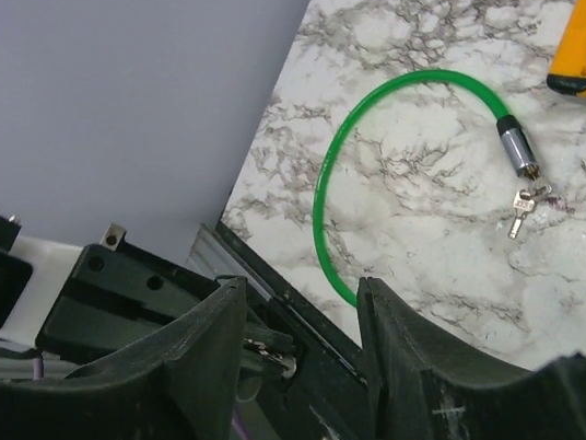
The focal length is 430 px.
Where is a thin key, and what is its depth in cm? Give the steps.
Location: (523, 201)
Endpoints: (513, 237), (528, 191)
Size in the image = √((528 − 513)² + (237 − 191)²) = 48 px
Actual size ≈ 4.0 cm
Distance from the camera = focal length × actual size / size in the image = 430 × 4.0 / 48 = 35.8 cm
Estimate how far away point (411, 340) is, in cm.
8.8
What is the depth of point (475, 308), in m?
0.373
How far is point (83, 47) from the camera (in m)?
0.601
